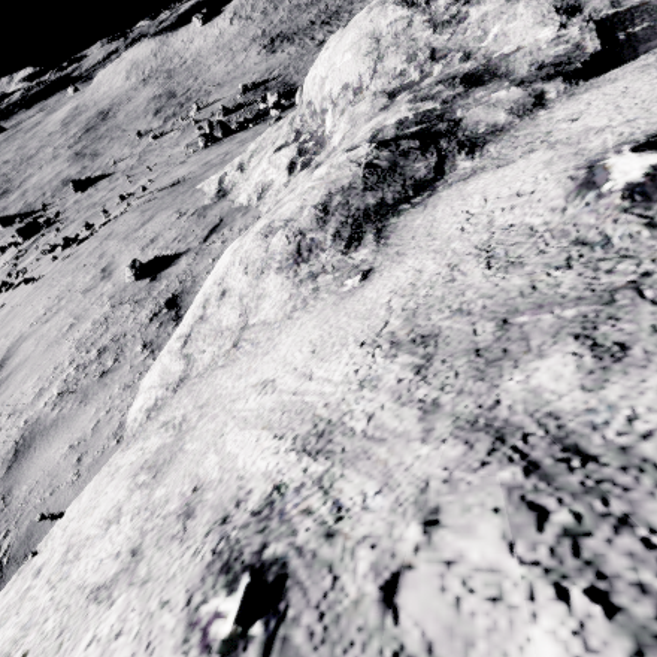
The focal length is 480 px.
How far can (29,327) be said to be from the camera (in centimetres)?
794

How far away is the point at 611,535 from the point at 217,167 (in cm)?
1493

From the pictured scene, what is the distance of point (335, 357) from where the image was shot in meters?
2.34

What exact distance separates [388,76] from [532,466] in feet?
19.3

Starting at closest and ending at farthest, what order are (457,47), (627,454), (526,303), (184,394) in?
(627,454) < (526,303) < (184,394) < (457,47)

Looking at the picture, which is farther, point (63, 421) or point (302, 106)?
point (302, 106)

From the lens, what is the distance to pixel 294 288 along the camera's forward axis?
3453mm

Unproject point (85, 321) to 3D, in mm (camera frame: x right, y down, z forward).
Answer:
(-3478, -101, 6504)

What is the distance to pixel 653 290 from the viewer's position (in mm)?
1720

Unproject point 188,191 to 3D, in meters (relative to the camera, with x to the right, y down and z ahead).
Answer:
(-3.67, -3.57, 12.00)

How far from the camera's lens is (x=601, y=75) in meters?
3.84

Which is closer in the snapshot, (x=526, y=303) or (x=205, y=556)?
(x=205, y=556)

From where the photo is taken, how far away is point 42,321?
25.6ft

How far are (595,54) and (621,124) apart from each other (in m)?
1.91

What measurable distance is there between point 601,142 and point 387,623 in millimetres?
2748

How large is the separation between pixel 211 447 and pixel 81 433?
7.31 ft

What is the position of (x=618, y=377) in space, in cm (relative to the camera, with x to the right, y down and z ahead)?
(82, 14, 147)

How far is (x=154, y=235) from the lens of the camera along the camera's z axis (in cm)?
901

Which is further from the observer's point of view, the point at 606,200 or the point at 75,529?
the point at 75,529

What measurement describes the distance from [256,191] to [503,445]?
701 centimetres

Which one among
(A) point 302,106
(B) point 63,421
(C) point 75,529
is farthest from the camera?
(A) point 302,106

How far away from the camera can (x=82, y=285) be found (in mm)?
8511

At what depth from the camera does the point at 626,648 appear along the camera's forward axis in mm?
933
